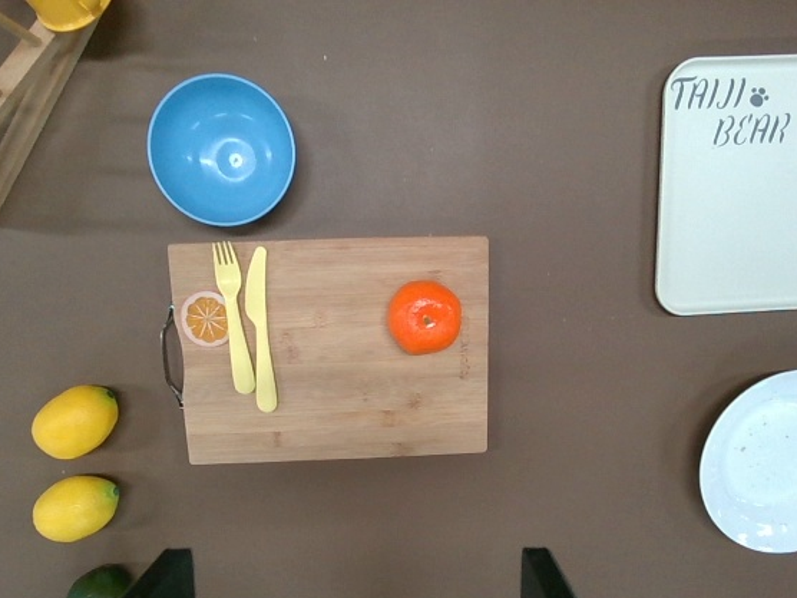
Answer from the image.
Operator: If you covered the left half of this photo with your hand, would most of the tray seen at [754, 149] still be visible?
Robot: yes
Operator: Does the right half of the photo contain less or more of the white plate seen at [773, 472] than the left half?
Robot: more
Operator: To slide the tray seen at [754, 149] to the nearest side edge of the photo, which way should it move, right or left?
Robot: right
